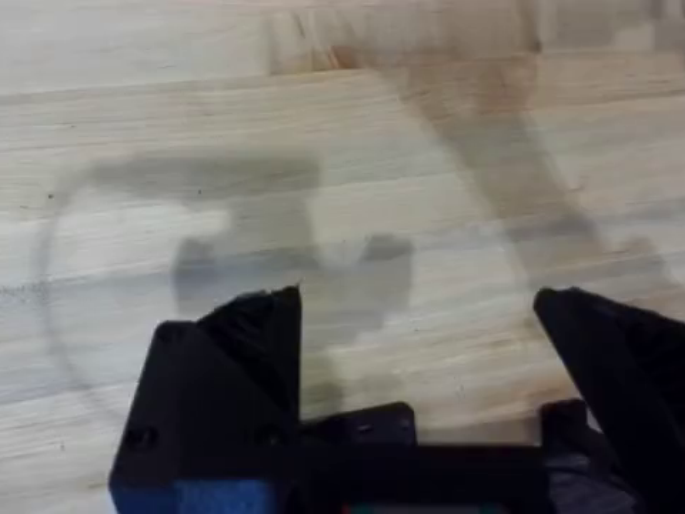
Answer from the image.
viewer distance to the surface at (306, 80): 41.7 centimetres
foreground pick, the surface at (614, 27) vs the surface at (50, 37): the surface at (50, 37)
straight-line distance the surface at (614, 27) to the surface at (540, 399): 34.2 centimetres
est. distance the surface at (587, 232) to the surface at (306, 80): 29.2 centimetres
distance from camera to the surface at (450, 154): 45.6 centimetres
